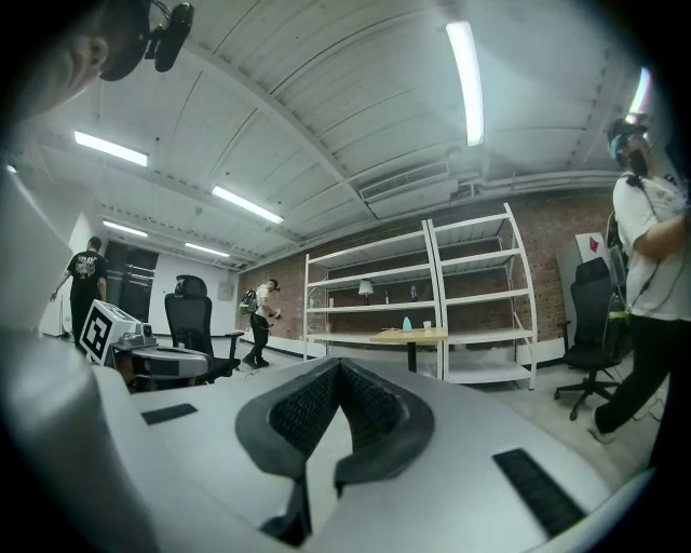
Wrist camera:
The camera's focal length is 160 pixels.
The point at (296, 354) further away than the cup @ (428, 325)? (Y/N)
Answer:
Y
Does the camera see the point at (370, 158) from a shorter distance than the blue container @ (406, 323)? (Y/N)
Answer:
N
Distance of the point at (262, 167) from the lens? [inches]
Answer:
75 in
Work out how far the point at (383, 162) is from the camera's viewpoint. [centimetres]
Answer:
192 cm
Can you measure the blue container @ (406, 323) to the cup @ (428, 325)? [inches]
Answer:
8 in
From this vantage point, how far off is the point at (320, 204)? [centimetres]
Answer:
282 cm
